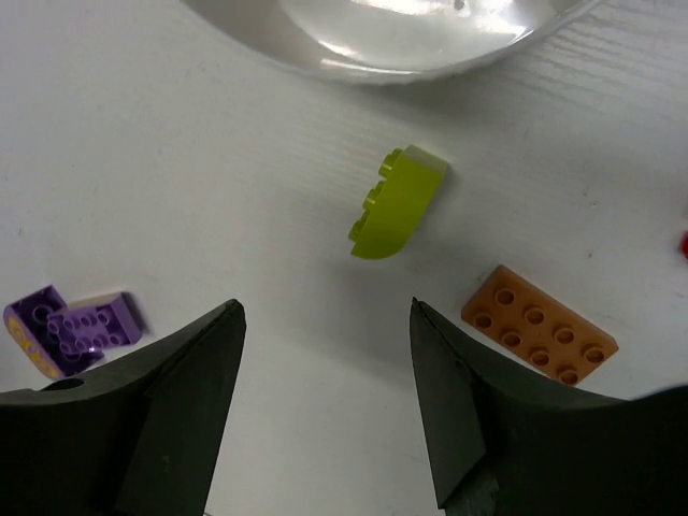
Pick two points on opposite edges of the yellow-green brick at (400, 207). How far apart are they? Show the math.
True size ≈ 2.5 cm
Edge pixels: (368, 193), (422, 218)
Size in the image = sqrt((422 - 368)^2 + (218 - 193)^2) = 60 px
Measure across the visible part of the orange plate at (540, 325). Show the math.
True size ≈ 6.4 cm
Edge pixels: (478, 289), (597, 367)
Size in the image = sqrt((597 - 478)^2 + (367 - 289)^2) = 142 px
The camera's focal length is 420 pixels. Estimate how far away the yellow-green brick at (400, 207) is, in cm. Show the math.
Distance = focal length * true size / size in the image = 420 * 2.5 / 60 = 17.5 cm
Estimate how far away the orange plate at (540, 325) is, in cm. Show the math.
Distance = focal length * true size / size in the image = 420 * 6.4 / 142 = 18.9 cm
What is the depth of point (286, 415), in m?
0.277
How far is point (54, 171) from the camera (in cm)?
25.3
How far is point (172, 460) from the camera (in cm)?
8.9
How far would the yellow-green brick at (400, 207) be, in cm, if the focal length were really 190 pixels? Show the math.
Distance = focal length * true size / size in the image = 190 * 2.5 / 60 = 7.9 cm
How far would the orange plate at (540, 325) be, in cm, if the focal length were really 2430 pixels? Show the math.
Distance = focal length * true size / size in the image = 2430 * 6.4 / 142 = 109.5 cm
